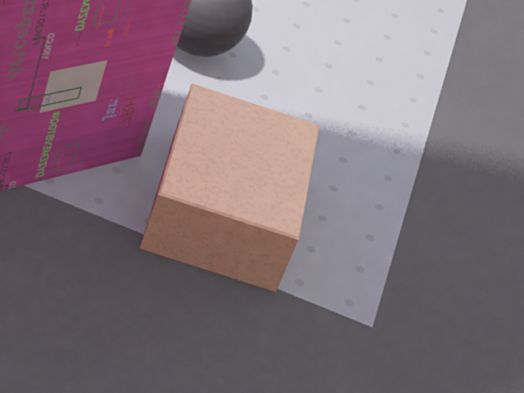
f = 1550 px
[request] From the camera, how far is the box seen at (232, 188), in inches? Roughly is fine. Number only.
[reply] 22
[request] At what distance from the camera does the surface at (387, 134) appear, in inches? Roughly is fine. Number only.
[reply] 26
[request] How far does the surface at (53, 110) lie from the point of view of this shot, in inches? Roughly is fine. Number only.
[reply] 22
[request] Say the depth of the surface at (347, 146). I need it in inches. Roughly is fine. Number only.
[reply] 25
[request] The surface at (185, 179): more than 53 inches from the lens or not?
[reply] no
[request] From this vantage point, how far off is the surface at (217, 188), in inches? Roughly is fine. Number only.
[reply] 22
